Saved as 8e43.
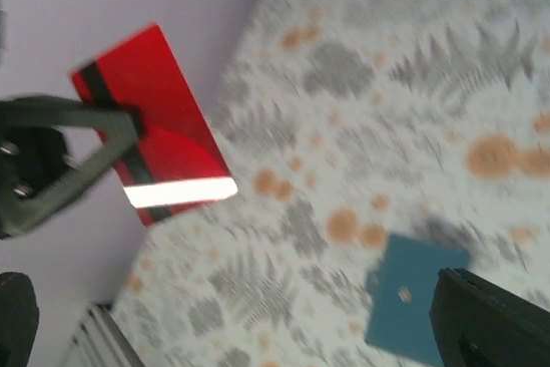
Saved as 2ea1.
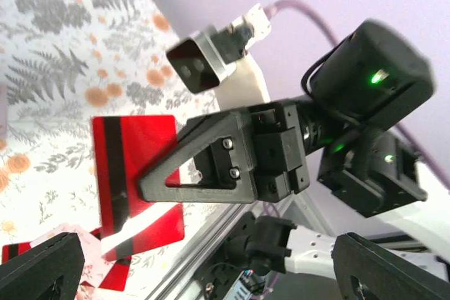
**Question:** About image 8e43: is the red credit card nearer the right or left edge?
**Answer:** Left.

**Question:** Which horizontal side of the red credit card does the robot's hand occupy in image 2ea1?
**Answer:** Right.

